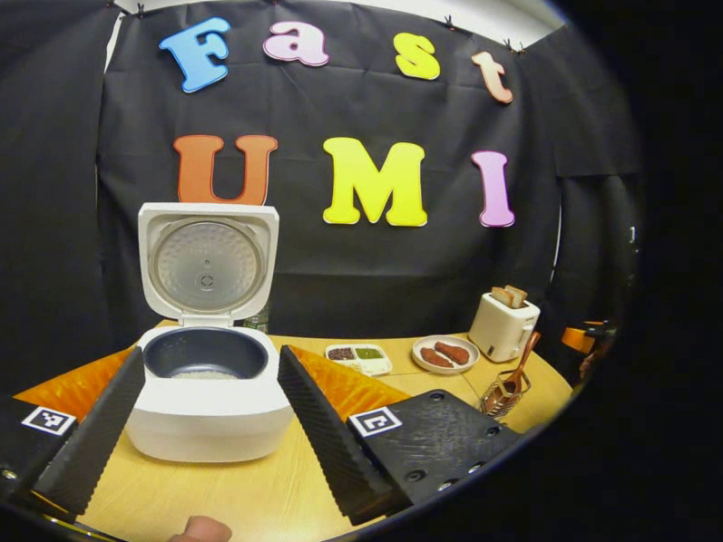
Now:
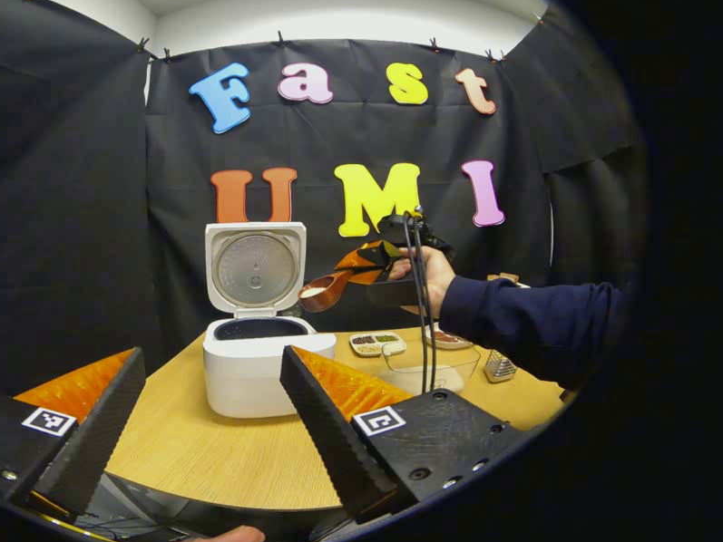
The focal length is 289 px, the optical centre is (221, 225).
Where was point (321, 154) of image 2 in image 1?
[309, 123]
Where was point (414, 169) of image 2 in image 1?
[418, 150]
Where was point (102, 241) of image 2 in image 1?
[42, 217]
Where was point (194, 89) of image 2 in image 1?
[165, 44]
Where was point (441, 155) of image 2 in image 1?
[450, 139]
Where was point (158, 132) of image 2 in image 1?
[118, 91]
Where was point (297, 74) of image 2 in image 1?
[288, 33]
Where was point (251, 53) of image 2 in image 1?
[236, 8]
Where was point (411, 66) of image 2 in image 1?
[422, 39]
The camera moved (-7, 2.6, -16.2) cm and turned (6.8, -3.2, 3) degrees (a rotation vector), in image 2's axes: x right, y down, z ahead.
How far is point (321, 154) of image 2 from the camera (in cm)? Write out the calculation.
Match in image 1: (309, 123)
Lens distortion: too large to triangulate
Depth by eye: about 98.2 cm
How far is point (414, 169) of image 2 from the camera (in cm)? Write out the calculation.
Match in image 1: (418, 150)
Lens distortion: too large to triangulate
Depth by eye: about 88.5 cm
